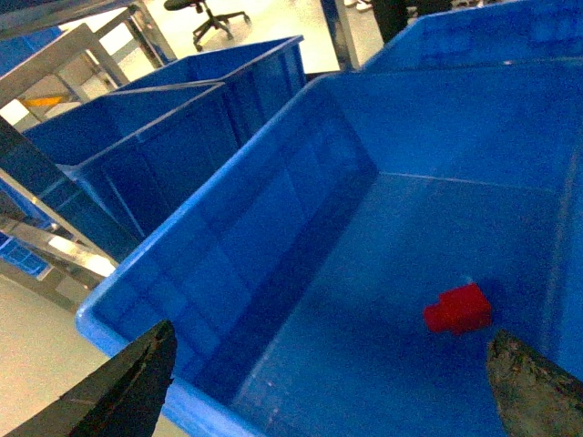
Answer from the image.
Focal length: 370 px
The red block: how wide? A rough figure will do.
Approx. 0.04 m
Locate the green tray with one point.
Not visible
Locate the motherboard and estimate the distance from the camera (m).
Motherboard not found
